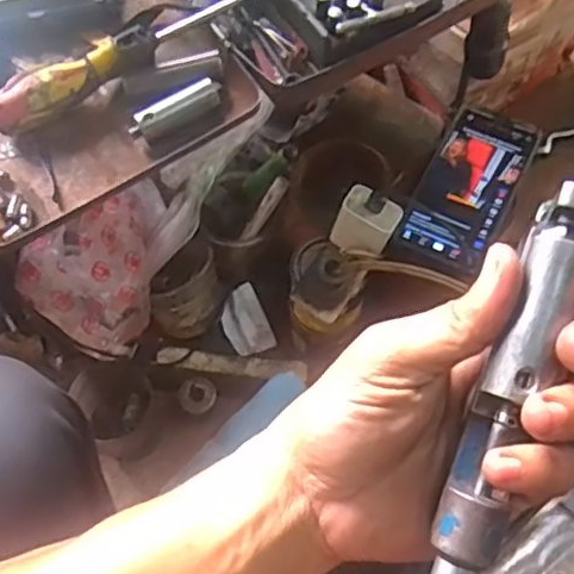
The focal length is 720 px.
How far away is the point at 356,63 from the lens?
19.26 inches

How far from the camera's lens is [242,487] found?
279mm

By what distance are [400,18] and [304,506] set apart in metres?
0.347

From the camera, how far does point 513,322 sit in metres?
0.242

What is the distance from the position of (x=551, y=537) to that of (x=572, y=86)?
2.247 ft

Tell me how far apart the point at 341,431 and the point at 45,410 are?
0.540 ft

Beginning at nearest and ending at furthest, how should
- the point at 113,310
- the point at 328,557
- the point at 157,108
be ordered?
the point at 328,557 < the point at 157,108 < the point at 113,310

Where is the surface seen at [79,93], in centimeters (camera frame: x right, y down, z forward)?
(-13.9, -13.0, 47.7)

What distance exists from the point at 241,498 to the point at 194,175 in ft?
1.695

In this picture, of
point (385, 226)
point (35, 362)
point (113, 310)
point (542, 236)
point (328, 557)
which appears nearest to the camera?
point (542, 236)

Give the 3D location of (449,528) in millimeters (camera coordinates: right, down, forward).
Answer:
(53, 79, 237)

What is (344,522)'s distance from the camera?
0.265 m

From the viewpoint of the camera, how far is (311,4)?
1.581 feet

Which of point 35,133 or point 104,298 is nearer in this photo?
point 35,133

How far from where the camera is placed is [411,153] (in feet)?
2.644

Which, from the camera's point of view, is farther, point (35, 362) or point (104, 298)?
point (35, 362)

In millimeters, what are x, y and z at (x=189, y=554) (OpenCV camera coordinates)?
(-37, 100, 269)

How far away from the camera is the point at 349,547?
0.267 metres

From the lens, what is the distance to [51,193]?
46.8 centimetres

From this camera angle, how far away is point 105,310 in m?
0.679

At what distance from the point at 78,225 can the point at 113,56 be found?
257 mm

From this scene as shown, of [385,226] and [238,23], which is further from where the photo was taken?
[385,226]

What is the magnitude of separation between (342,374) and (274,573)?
0.083 metres
